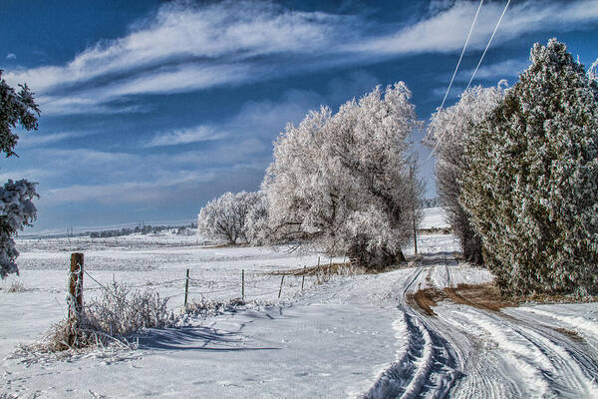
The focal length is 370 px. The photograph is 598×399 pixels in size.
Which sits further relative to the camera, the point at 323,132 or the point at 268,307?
the point at 323,132

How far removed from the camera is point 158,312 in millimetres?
7406

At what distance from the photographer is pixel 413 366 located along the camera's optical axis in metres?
5.27

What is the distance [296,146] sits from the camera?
2544 centimetres

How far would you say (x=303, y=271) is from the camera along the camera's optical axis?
25.0m

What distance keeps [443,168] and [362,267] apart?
9.53 meters

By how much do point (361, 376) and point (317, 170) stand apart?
19.6 metres

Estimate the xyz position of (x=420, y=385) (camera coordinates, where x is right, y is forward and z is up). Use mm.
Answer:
(1497, 4555, -2297)

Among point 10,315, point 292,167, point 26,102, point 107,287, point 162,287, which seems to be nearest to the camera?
point 26,102

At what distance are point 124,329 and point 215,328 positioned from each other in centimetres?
173

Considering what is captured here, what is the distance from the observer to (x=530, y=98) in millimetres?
11656

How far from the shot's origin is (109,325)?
610 centimetres

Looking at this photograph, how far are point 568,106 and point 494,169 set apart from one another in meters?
2.64

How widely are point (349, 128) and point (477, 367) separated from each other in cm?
2159

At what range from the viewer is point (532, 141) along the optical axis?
11.2 metres

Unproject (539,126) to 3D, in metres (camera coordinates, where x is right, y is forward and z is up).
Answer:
(7.43, 11.38, 2.26)

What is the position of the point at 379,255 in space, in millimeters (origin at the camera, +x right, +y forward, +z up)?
(5347, 24562, -3753)

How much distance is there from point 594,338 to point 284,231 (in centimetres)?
1993

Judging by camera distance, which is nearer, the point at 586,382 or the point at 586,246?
the point at 586,382

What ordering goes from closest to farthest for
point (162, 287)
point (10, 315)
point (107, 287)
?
1. point (107, 287)
2. point (10, 315)
3. point (162, 287)

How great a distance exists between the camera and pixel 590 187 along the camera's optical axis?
10211mm

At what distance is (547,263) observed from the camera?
11.0 meters

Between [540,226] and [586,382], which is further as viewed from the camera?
[540,226]
